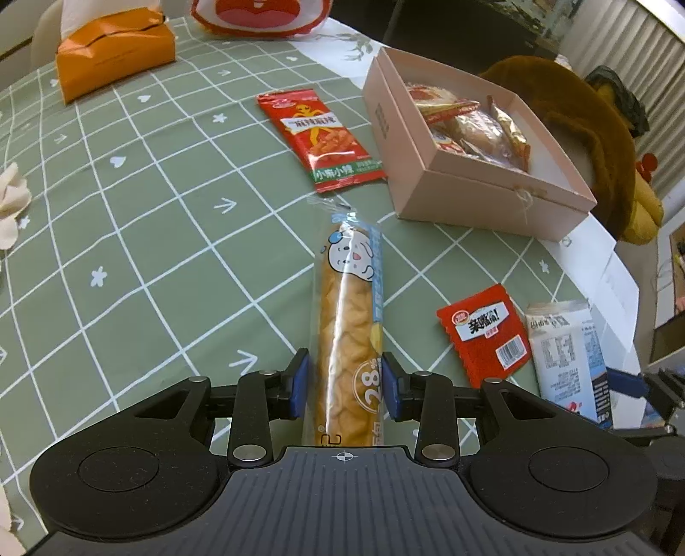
depth reading for the spot at pixel (327,367): 0.137m.
further back: the spot at pixel (439,196) or the spot at pixel (511,119): The spot at pixel (511,119).
camera depth of the spot at pixel (284,54): 0.343m.
distance the spot at pixel (546,213) to the spot at pixel (511,119): 0.157m.
